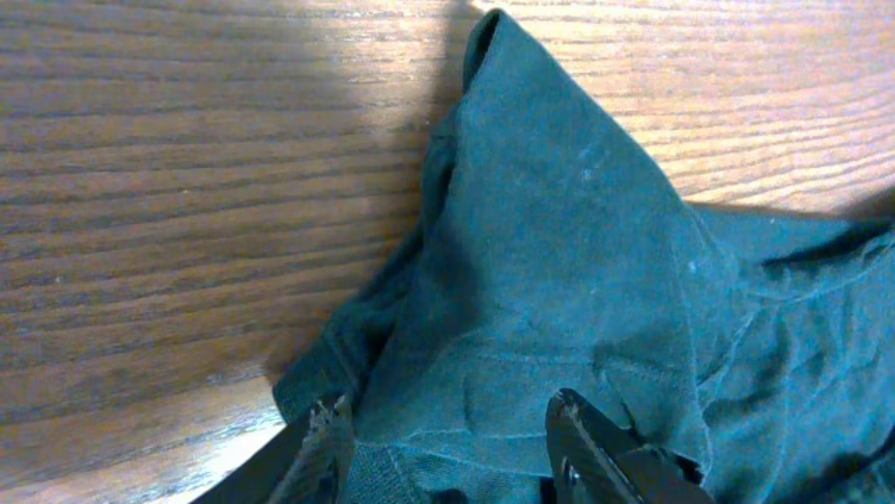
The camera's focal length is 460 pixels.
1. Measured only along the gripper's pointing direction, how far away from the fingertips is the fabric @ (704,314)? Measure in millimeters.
Roughly 76 millimeters
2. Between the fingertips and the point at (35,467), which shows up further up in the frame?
The fingertips
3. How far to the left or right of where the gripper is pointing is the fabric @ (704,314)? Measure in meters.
0.098 meters to the right
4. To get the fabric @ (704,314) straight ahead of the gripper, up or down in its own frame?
Down
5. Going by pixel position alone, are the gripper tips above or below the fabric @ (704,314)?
Below
